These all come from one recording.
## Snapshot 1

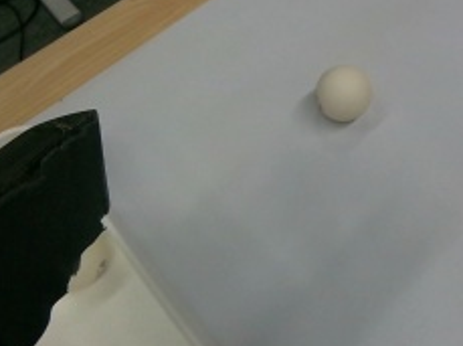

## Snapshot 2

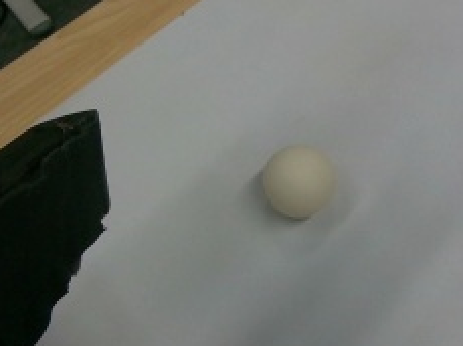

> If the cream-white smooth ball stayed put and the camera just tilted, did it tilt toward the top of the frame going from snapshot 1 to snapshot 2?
Yes.
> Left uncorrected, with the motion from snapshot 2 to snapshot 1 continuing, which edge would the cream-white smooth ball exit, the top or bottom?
Top.
